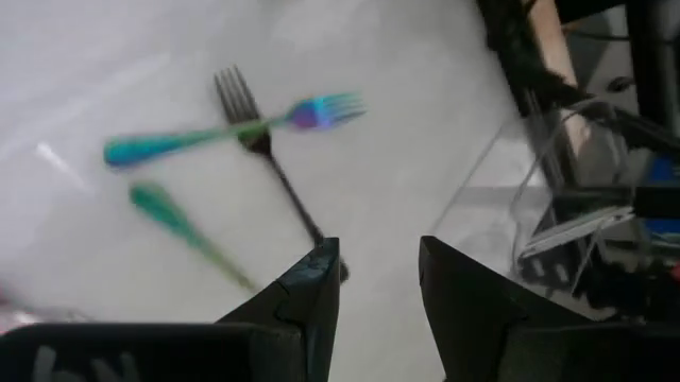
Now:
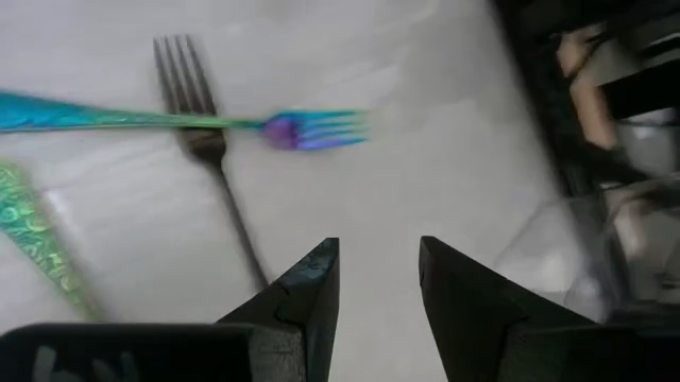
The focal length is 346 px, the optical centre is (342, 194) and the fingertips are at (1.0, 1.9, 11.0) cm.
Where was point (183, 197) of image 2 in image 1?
[251, 181]
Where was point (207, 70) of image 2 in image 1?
[248, 85]
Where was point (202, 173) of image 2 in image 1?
[259, 161]
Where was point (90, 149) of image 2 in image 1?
[190, 161]
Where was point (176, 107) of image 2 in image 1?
[235, 119]
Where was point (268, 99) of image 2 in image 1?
[289, 94]
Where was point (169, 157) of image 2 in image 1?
[236, 155]
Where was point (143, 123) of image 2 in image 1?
[217, 137]
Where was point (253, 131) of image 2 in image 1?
[284, 122]
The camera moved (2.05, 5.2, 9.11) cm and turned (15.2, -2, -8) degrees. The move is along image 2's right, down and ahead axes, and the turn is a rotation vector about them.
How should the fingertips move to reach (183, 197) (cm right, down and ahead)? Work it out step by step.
Same point in image 1: (251, 181)
Lens distortion: small
Without the rotation = (251, 181) rotated by (-15.2, 2, 8) degrees = (258, 262)
Parallax in x = 258 - 183 = 75 px
Pixels from centre = 258 - 342 = -84 px
Depth = (focal length × move right - pixels from centre × move ahead) / parallax = (346 × 2.05 - (-84) × 9.11) / 75 = (709.3 - (-765.24)) / 75 = 1474.54 / 75 = 19.7 cm
Right of the camera = (x - centre x) × depth / focal length = (183 - 342) × 19.7 / 346 = -9.1 cm
Down from the camera = (y - centre y) × depth / focal length = (197 - 194) × 19.7 / 346 = 0.2 cm
From the fingertips = (right, down, depth) - fingertips = (-9.1, 0.2, 19.7) - (1.0, 1.9, 11.0) = (-10.1, -1.7, 8.7) cm
Between the fingers? no
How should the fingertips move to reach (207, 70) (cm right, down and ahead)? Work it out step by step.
Same point in image 1: (248, 85)
Lens distortion: small
Without the rotation = (248, 85) rotated by (-15.2, 2, 8) degrees = (274, 170)
Parallax in y = 170 - 70 = 100 px
Pixels from centre = 170 - 194 = -24 px
Depth = (focal length × move down - pixels from centre × move ahead) / parallax = (346 × 5.2 - (-24) × 9.11) / 100 = (1799.2 - (-218.64)) / 100 = 2017.84 / 100 = 20.2 cm
Right of the camera = (x - centre x) × depth / focal length = (207 - 342) × 20.2 / 346 = -7.9 cm
Down from the camera = (y - centre y) × depth / focal length = (70 - 194) × 20.2 / 346 = -7.2 cm
From the fingertips = (right, down, depth) - fingertips = (-7.9, -7.2, 20.2) - (1.0, 1.9, 11.0) = (-8.9, -9.1, 9.2) cm
Between the fingers? no
